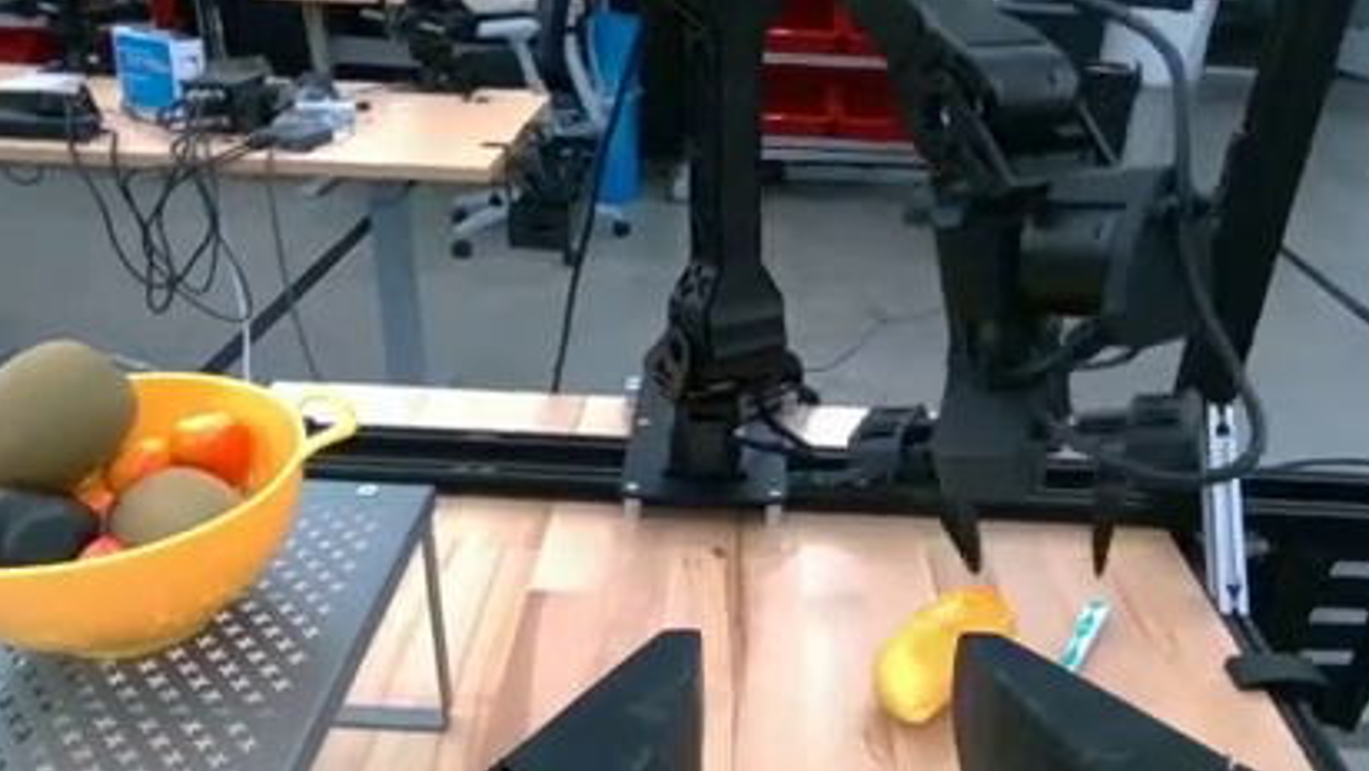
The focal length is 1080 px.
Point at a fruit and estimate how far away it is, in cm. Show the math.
Pixel: (214, 440)
Edge pixels: (173, 426), (250, 458)
Apparent span = sqrt((250 - 173)**2 + (458 - 426)**2) = 83 px
Real span ~ 3.5 cm
Distance from the camera = focal length * real span / apparent span = 1080 * 3.5 / 83 = 45.5 cm
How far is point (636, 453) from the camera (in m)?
0.851
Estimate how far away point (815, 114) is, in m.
4.624
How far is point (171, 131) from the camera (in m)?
2.020
